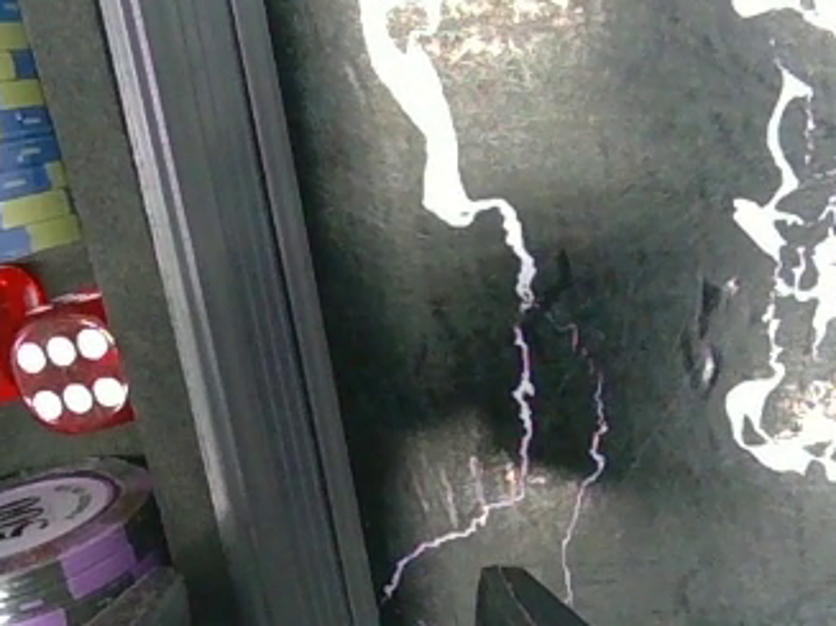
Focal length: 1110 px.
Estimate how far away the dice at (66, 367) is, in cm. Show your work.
Real size ≈ 1.7 cm
Endpoints: (47, 309), (87, 430)
Apparent size = √((87 - 47)² + (430 - 309)²) = 127 px
Distance from the camera = focal length · real size / apparent size = 1110 · 1.7 / 127 = 14.9 cm
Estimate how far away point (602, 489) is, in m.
0.185
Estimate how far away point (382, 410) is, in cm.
19.0
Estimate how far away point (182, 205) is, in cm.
13.3
